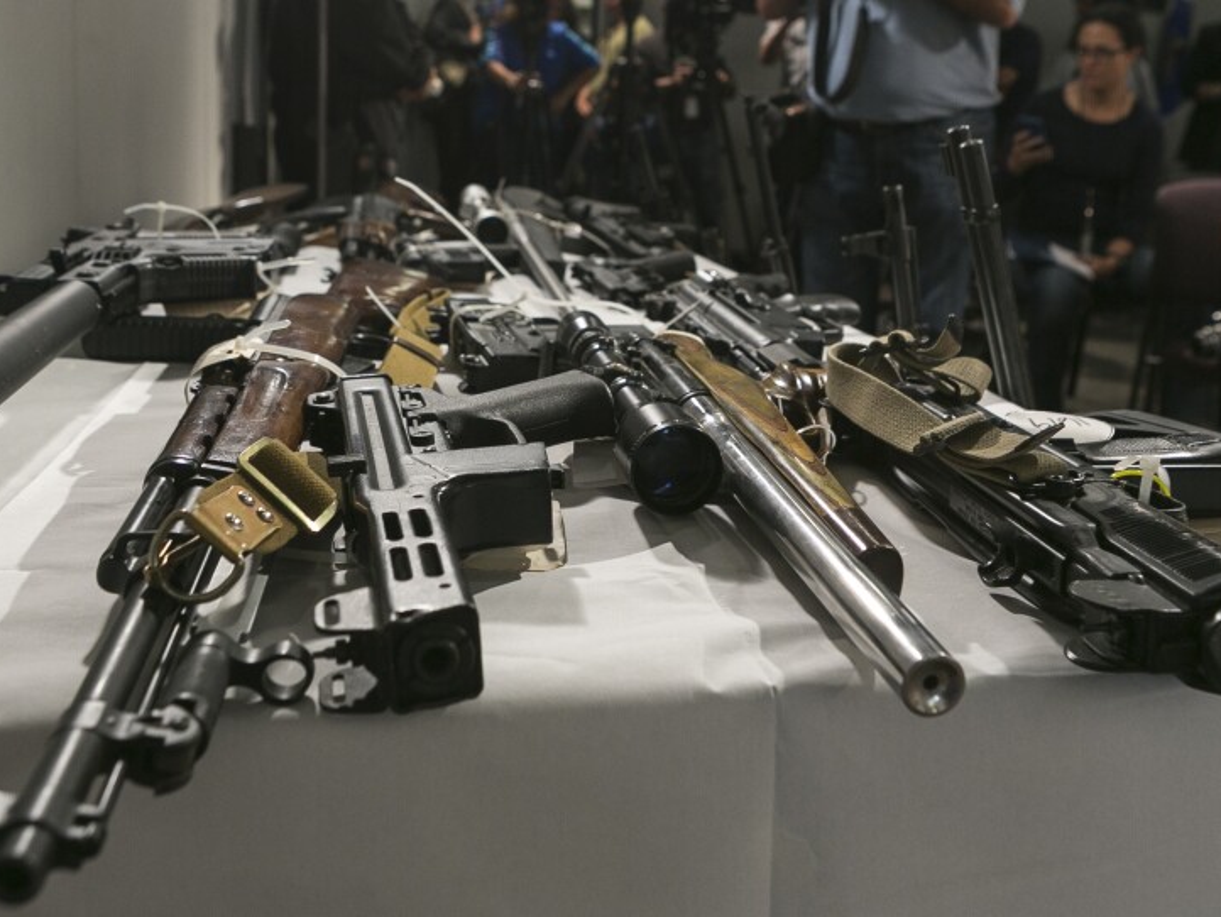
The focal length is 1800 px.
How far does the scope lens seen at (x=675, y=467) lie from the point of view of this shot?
95 centimeters
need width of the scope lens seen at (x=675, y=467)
5 centimeters
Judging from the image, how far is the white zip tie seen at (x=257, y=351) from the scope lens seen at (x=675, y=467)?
28 centimeters
